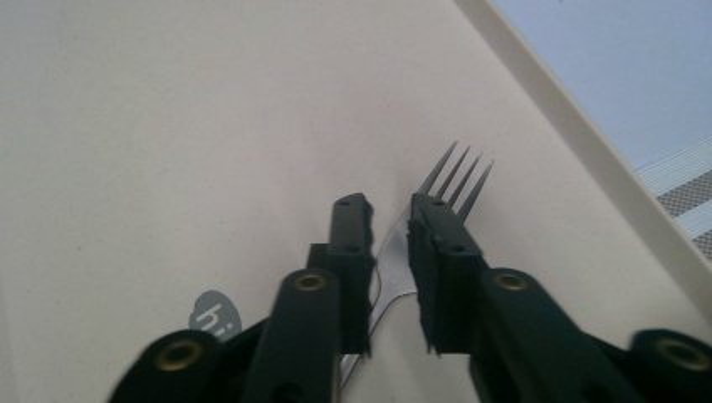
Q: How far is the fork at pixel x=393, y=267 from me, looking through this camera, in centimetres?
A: 15.0cm
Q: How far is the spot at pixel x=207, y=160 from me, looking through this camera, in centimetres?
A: 16.5cm
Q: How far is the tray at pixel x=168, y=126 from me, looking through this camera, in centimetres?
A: 17.0cm
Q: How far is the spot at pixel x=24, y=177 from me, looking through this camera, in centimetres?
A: 15.7cm
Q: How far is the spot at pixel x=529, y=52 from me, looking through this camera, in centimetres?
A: 18.1cm
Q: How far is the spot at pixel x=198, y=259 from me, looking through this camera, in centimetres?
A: 14.8cm
